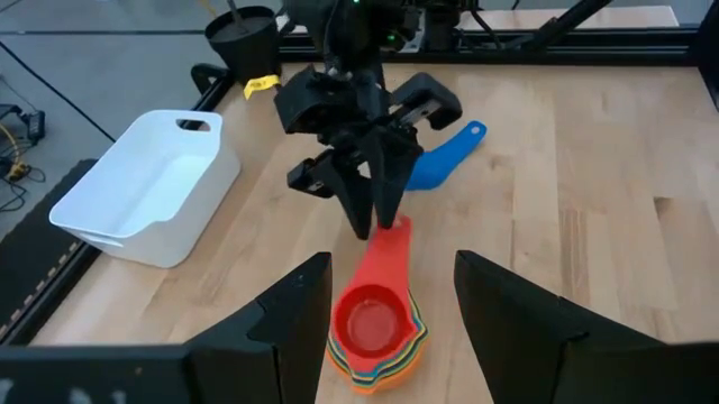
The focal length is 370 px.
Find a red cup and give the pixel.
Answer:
[371, 326]

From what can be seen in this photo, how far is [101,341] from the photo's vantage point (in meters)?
0.38

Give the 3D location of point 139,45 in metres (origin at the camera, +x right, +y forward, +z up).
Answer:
(-1.842, 2.978, 1.326)

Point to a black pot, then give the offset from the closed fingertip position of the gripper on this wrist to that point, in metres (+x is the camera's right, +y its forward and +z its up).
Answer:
(249, 33), offset (-0.191, 0.471, 0.296)

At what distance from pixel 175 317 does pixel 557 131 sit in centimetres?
50.8

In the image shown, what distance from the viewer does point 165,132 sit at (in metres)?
0.51

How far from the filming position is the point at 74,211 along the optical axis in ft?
1.36

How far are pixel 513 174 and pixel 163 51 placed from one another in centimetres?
319.4

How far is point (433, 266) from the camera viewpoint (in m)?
0.38

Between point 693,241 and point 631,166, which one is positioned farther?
point 631,166

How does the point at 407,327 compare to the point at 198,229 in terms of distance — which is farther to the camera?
the point at 198,229

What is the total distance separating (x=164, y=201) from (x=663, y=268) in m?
0.58

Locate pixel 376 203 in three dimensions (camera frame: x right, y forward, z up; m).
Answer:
(0.012, 0.294, 0.001)

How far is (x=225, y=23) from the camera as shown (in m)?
0.61

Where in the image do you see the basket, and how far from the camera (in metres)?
(169, 225), 0.393 metres

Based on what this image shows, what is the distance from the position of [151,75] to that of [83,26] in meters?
1.59

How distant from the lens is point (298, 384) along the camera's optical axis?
0.07 meters

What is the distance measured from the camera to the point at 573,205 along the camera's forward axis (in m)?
0.40

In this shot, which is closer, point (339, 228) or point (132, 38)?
point (339, 228)

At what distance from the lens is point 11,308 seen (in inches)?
16.30
